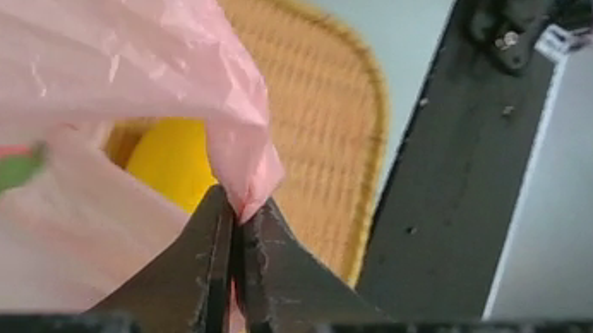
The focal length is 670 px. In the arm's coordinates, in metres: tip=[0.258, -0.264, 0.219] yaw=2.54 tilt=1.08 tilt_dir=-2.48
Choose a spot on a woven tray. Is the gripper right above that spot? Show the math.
Woven tray: at (328, 86)
Where the gripper would land: (31, 203)
Error right in the picture ≈ 0.173 m
Error up in the picture ≈ 0.070 m
Picture right, in the arm's axes = (cos(yaw), sin(yaw)) = (cos(2.54), sin(2.54)) = (-0.824, 0.566)
Picture up, in the arm's axes = (-sin(yaw), cos(yaw)) = (-0.566, -0.824)
Move = error right × picture right + error up × picture up = 0.173 × (-0.824, 0.566) + 0.070 × (-0.566, -0.824) = (-0.182, 0.040) m
New position = tip + move = (0.258, -0.264) + (-0.182, 0.040) = (0.076, -0.224) m
Distance to move = √((-0.182)² + 0.040²) = 0.186 m
Lined up (within 0.02 m)? 0.186 ≥ 0.02, so no
